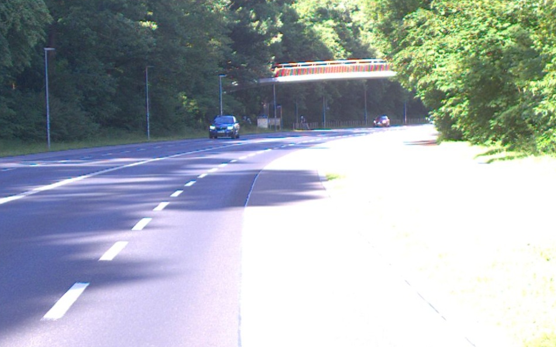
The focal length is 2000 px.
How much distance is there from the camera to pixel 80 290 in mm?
17704

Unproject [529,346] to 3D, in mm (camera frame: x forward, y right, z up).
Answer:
(13629, 1704, -1161)

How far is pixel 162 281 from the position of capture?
18.6 meters

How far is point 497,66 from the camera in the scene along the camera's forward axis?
221 feet

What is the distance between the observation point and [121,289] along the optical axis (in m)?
17.8

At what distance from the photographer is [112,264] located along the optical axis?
2083 centimetres

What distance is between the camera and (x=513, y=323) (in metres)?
15.0

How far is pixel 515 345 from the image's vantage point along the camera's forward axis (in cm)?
1390

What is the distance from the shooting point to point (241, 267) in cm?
2043

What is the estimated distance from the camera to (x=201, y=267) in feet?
66.6
